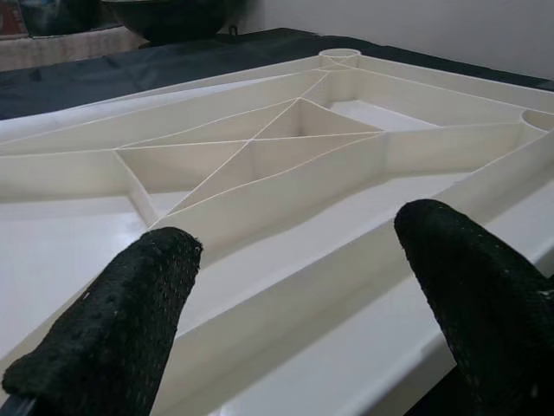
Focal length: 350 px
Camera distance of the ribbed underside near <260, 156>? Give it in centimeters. 24.8cm
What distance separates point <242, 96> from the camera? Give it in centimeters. 34.1cm
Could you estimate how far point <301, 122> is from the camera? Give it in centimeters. 32.2cm
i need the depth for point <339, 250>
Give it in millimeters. 144mm
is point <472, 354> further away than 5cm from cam yes
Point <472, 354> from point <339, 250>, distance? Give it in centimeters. 7.5cm
